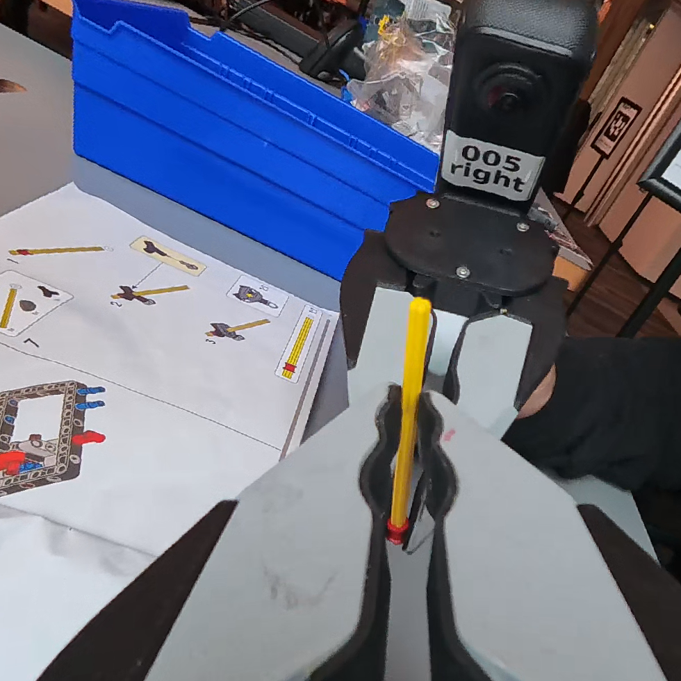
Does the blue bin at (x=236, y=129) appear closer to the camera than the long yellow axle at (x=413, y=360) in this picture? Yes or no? No.
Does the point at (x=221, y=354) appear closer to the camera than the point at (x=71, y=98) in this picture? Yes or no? Yes.
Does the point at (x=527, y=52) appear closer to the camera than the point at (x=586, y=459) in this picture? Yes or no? Yes.
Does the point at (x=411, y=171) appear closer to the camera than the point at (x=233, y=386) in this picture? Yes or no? No.
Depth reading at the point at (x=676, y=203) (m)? Depth: 0.799m.
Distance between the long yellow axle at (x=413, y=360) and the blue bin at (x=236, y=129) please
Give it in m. It comes to 0.365m.
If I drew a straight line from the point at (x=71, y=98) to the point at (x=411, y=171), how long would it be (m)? Roughly 0.324m.
